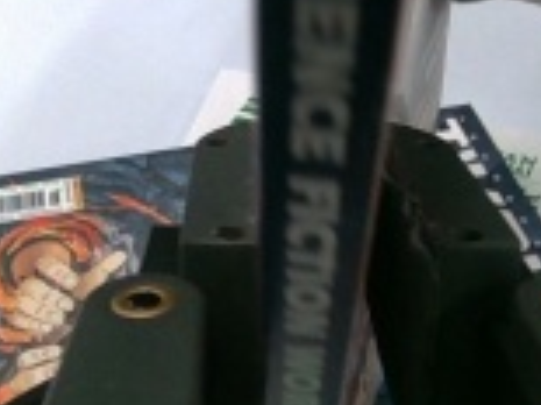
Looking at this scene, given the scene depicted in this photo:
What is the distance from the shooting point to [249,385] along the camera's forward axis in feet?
0.272

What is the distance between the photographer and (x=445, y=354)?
83 millimetres

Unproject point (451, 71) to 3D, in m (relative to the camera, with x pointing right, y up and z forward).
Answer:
(0.104, 0.075, 0.434)

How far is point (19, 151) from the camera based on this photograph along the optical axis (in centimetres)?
38.3

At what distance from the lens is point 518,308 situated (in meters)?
0.076

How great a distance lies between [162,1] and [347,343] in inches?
16.89

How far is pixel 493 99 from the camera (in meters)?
0.421

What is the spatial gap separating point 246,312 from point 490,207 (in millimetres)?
32

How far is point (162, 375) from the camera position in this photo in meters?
0.066

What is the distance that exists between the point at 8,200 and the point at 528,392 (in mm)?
294

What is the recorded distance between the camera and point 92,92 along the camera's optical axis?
413 millimetres

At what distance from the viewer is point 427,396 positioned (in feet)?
0.280

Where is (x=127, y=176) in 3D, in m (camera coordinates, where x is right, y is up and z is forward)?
(-0.065, 0.012, 0.343)

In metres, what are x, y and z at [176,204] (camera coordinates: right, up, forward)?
(-0.041, -0.001, 0.332)

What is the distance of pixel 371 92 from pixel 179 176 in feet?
0.970

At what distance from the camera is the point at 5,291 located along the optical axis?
0.299 meters
